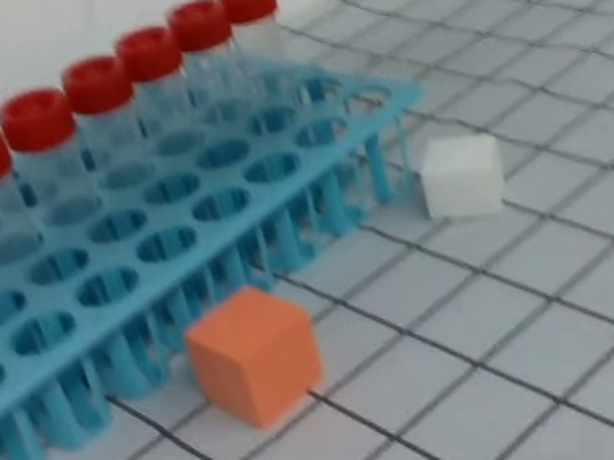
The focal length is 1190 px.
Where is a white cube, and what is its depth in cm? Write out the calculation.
Position in the image: (463, 181)
Edge pixels: (422, 179), (503, 173)
Size in the image = √((503 − 422)² + (179 − 173)²) = 81 px
Physical size ≈ 3.7 cm
Depth = focal length × physical size / size in the image = 1190 × 3.7 / 81 = 54.4 cm
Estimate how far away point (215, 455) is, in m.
0.45
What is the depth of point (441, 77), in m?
0.71
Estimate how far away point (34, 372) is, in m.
0.43
